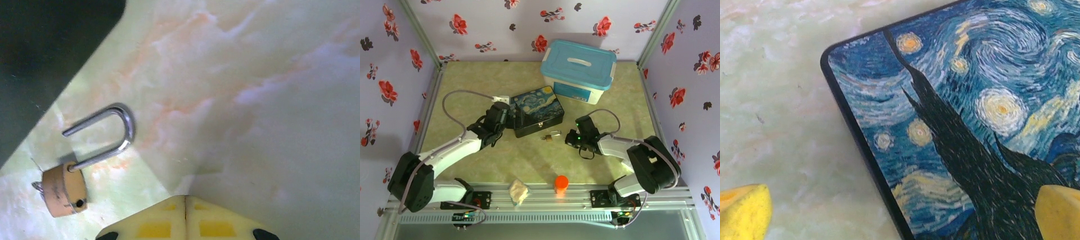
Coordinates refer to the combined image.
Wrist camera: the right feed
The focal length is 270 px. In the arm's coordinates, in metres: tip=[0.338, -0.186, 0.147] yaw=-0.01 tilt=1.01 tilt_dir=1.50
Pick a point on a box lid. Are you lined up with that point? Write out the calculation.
Box lid: pixel (988, 105)
Spot straight below the gripper: (892, 200)
Gap right in the image: about 0.056 m
Gap up in the image: about 0.057 m
Image right, in the arm's axes = (cos(yaw), sin(yaw)) = (cos(-0.01), sin(-0.01)) = (1.000, -0.010)
Image up, in the arm's axes = (-sin(yaw), cos(yaw)) = (0.010, 1.000)
Move = gap right * image right + gap up * image up = 0.056 * (1.000, -0.010) + 0.057 * (0.010, 1.000) = (0.057, 0.056) m
Target = tip + move = (0.338, -0.186) + (0.057, 0.056) = (0.395, -0.130) m
Distance to move = sqrt(0.057^2 + 0.056^2) = 0.080 m
Lined up (within 0.02 m)? 0.080 >= 0.02, so no
